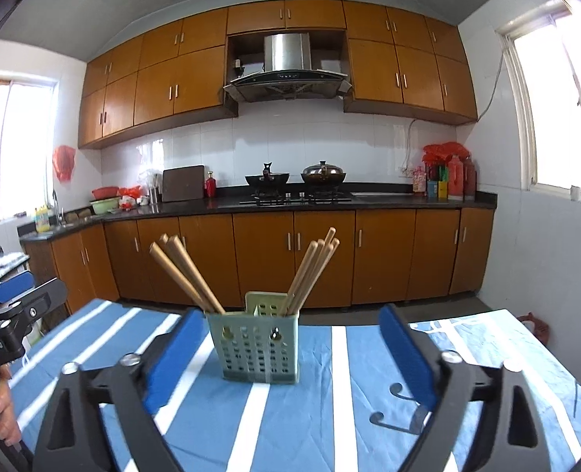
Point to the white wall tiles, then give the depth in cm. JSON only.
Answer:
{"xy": [292, 143], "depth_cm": 191.4}

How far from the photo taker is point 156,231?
153.0 centimetres

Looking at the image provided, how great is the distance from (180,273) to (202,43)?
6.456ft

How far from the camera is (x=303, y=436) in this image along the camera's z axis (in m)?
0.25

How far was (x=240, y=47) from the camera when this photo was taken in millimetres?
1564

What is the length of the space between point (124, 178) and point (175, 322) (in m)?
2.26

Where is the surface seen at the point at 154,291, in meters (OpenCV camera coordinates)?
(-1.070, 0.434, 1.660)

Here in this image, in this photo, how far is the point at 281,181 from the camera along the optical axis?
5.422 ft

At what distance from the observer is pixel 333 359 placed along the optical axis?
15.91 inches

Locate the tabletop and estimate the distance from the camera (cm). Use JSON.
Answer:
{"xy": [292, 419], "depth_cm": 27.6}

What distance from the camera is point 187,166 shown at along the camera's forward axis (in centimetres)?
199.4

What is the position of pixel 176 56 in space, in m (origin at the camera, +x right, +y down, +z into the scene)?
(-0.908, -1.448, 1.387)

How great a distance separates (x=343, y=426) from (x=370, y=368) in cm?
13.5

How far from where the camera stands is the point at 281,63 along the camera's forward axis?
1453 mm

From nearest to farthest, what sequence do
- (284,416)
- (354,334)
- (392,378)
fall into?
(284,416)
(392,378)
(354,334)

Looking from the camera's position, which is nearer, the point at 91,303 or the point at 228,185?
the point at 91,303

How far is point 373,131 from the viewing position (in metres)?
1.85

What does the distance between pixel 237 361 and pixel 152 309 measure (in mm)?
1714

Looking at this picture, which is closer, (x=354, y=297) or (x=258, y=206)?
(x=258, y=206)
